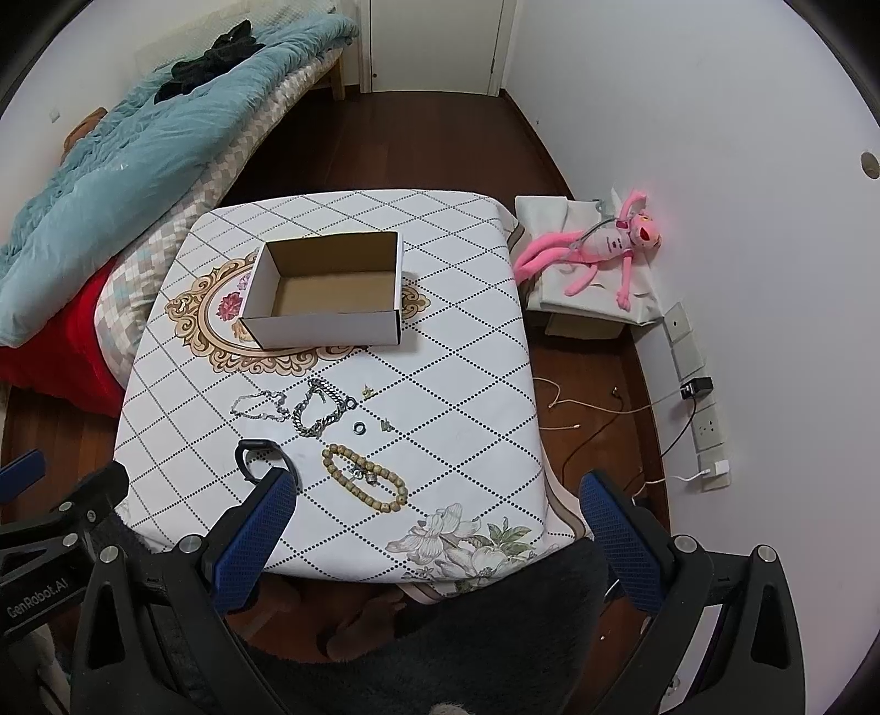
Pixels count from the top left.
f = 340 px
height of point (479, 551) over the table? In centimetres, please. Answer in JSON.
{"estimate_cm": 0.0}
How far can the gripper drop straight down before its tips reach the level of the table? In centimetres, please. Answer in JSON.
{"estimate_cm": 22.2}
